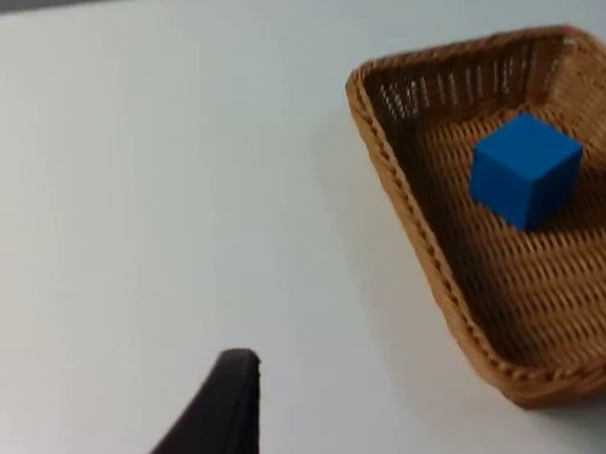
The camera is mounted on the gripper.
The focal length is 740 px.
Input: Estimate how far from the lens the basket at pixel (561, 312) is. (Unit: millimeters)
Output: 467 mm
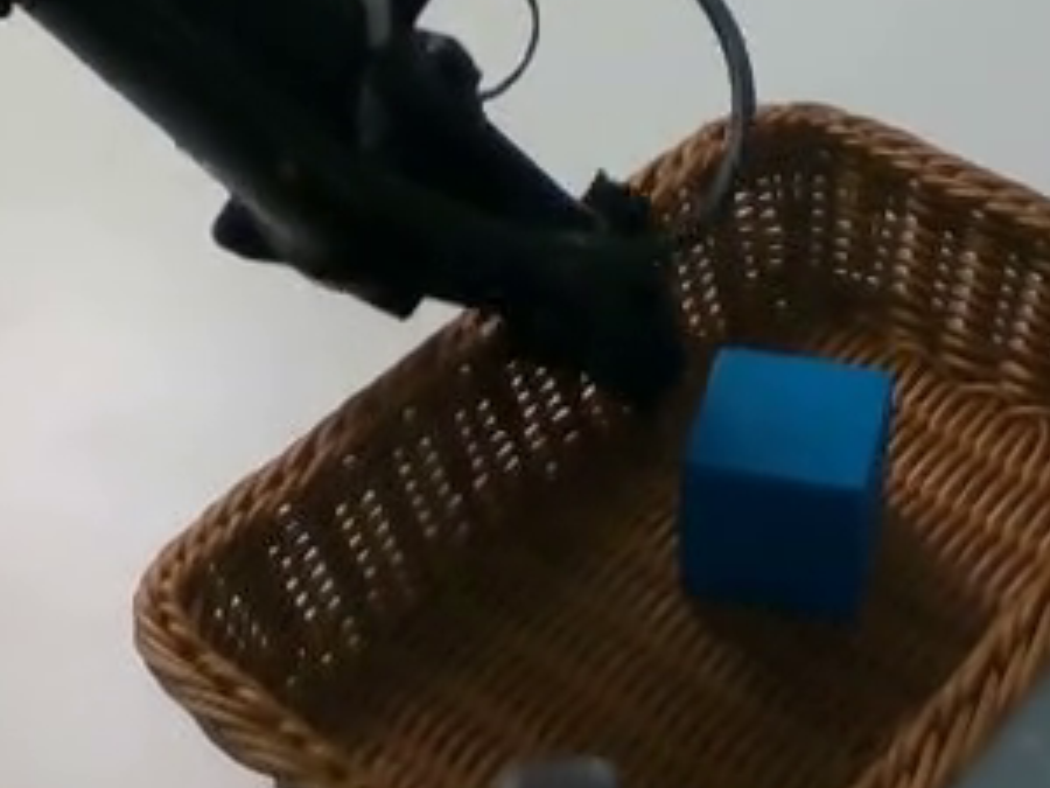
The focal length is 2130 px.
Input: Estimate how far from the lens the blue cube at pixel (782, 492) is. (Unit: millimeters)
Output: 577 mm
